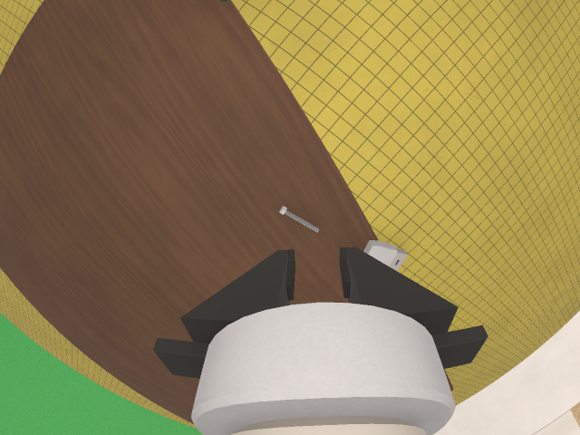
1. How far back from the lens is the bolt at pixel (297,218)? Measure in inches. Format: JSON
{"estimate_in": 6.9}
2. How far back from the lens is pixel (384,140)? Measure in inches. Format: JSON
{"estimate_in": 6.0}
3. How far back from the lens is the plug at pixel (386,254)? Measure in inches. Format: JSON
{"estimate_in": 7.1}
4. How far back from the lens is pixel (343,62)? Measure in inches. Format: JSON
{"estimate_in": 5.2}
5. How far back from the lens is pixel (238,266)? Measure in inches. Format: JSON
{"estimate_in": 7.8}
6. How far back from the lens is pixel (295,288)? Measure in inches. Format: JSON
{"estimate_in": 8.1}
